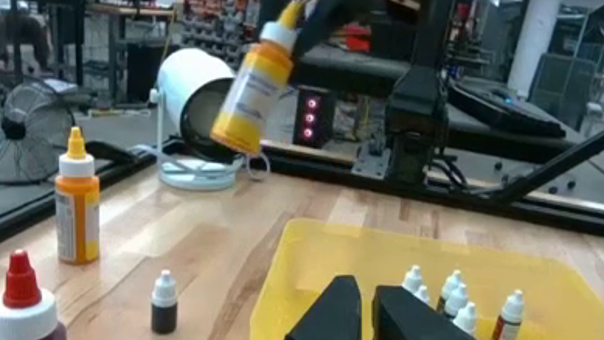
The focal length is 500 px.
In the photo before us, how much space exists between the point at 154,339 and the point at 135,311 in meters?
0.041

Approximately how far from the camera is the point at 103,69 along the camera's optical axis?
3.790 m

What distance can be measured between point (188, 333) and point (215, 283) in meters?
0.076

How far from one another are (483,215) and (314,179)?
0.820 feet

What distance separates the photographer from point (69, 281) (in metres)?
0.435

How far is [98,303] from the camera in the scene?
409 millimetres

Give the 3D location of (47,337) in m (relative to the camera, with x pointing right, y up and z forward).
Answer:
(-0.124, -0.082, 0.244)

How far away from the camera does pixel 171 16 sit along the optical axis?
3697 millimetres

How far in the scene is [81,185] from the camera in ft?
1.454

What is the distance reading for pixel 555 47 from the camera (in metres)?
3.937

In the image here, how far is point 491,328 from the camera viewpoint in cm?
42.3

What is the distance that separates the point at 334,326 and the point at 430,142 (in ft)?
2.249

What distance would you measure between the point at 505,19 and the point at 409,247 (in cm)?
397.7

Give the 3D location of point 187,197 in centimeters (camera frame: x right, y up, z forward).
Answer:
(-14.1, -3.5, 62.7)

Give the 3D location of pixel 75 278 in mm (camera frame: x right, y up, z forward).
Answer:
(-199, -96, 443)

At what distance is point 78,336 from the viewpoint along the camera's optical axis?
36.9 centimetres

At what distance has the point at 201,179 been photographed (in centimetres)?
65.7
